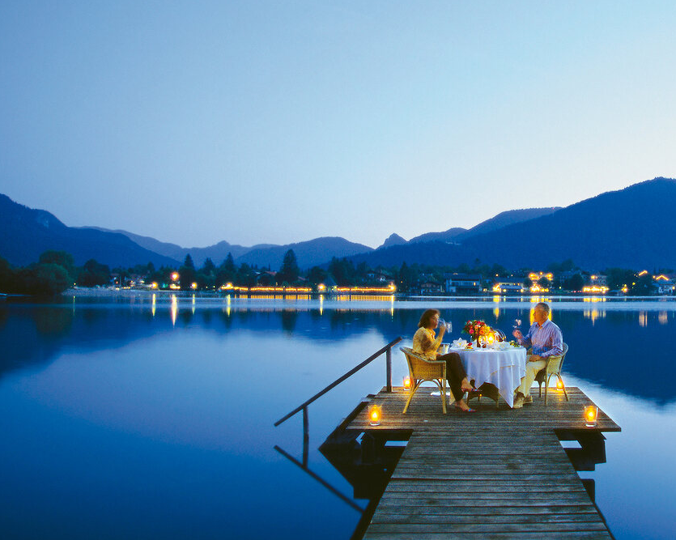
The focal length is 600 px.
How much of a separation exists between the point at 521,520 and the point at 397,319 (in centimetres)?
5595

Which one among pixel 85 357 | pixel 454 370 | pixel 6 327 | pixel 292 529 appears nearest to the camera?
pixel 292 529

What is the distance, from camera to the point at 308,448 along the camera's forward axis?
12.9 metres

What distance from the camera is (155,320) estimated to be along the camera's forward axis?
59336 millimetres

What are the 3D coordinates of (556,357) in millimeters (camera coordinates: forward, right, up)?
(10443, 3905, -1572)

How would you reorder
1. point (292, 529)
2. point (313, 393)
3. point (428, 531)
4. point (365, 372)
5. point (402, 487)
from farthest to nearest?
point (365, 372)
point (313, 393)
point (292, 529)
point (402, 487)
point (428, 531)

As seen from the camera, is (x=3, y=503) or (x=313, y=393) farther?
(x=313, y=393)

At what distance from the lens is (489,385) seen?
34.7 ft

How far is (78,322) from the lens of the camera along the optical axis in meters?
53.3

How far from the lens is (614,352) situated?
3150 centimetres

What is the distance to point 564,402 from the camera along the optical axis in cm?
1087

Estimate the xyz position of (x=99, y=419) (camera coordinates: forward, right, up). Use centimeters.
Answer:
(1657, -651, -412)

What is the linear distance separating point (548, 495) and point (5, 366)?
2587cm

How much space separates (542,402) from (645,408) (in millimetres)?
8490

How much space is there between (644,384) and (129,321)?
46.2m

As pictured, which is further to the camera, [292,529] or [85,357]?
[85,357]

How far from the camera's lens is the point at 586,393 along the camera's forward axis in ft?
64.4

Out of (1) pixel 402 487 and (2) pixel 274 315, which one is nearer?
(1) pixel 402 487

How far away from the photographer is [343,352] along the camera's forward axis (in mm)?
32225

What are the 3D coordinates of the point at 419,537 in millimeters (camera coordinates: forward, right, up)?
(5142, 715, -2343)

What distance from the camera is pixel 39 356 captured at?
29711mm

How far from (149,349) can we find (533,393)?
26252 millimetres

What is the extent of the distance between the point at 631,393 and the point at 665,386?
2530mm
